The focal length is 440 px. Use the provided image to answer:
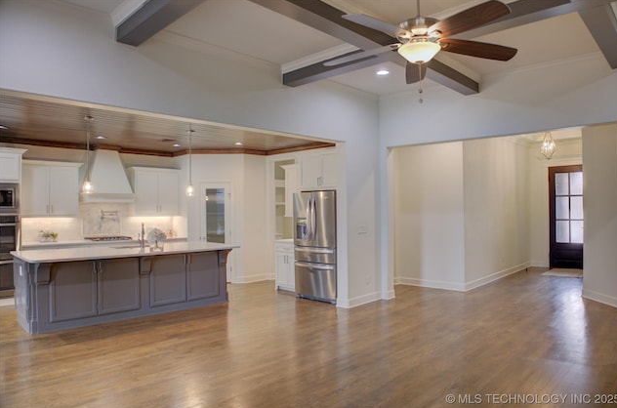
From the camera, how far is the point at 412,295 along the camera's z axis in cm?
697

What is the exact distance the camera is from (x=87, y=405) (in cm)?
319

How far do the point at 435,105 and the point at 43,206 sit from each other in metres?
6.69

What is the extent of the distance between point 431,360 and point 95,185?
6.73 meters

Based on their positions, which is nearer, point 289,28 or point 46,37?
point 46,37

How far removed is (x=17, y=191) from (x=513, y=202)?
30.0 ft

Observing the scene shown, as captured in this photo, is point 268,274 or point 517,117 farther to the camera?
point 268,274

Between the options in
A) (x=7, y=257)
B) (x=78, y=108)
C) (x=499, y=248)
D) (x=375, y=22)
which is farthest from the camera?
(x=499, y=248)

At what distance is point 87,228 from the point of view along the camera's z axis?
857 centimetres

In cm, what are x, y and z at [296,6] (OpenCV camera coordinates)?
(-9, -144, 321)

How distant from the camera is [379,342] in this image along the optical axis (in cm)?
458

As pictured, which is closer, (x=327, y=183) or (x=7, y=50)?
(x=7, y=50)

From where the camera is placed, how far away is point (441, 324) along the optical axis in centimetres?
523

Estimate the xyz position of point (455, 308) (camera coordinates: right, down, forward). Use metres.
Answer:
(2.01, 1.43, 5.99)

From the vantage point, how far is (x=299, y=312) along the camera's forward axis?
594 cm

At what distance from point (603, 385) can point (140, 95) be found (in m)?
4.53

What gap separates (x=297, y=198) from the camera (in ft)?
22.9

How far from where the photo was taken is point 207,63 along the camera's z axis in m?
4.50

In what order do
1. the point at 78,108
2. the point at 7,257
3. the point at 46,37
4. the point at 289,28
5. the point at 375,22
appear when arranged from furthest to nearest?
the point at 7,257 → the point at 78,108 → the point at 289,28 → the point at 46,37 → the point at 375,22

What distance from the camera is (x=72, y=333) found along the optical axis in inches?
201

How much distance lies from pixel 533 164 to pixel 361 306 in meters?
6.26

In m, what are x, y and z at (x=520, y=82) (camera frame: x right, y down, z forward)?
(2.64, -1.51, 5.45)

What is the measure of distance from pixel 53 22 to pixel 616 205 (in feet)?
23.0
